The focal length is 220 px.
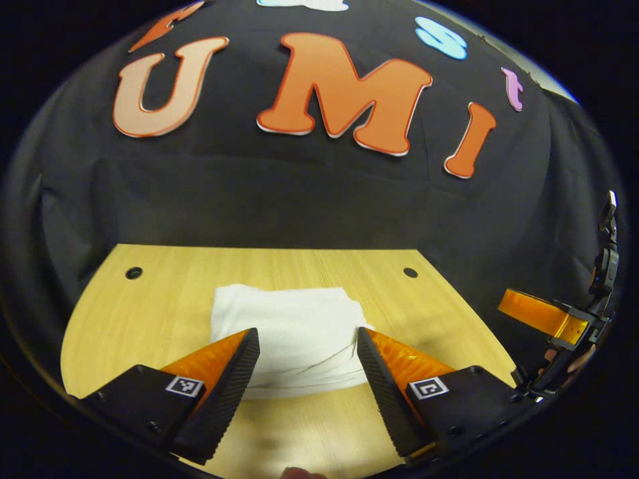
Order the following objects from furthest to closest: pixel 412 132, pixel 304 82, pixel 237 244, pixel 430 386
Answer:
pixel 237 244 > pixel 412 132 > pixel 304 82 > pixel 430 386

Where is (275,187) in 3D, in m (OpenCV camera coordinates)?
(-0.101, -0.136, 0.471)

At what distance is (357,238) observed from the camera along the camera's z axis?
0.643m

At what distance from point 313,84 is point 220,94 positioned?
180 mm

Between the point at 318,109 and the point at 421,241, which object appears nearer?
the point at 318,109

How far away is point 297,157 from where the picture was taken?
1.389ft

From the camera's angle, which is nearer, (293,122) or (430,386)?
(430,386)

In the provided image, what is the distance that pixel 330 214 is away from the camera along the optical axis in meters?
0.557

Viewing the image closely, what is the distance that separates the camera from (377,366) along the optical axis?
9.1 centimetres

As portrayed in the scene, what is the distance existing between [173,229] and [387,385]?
605mm

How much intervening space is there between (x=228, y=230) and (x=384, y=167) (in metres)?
0.436

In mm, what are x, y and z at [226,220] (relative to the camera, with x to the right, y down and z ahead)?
(-236, -56, 504)

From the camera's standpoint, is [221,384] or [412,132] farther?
[412,132]

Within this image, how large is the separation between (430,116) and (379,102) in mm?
147

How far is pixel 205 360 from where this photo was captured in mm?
84

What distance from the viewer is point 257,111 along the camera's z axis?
13.06 inches

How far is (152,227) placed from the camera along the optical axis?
0.462 m

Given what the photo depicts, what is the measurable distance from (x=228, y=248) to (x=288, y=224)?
19.1 centimetres

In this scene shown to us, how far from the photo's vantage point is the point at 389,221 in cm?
61.8

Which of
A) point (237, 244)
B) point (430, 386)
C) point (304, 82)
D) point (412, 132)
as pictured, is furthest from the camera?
point (237, 244)

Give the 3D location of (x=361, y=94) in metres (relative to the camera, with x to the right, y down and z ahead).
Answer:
(0.086, -0.323, 0.322)

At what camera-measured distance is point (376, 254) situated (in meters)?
0.685

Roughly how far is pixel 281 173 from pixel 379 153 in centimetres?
22.8
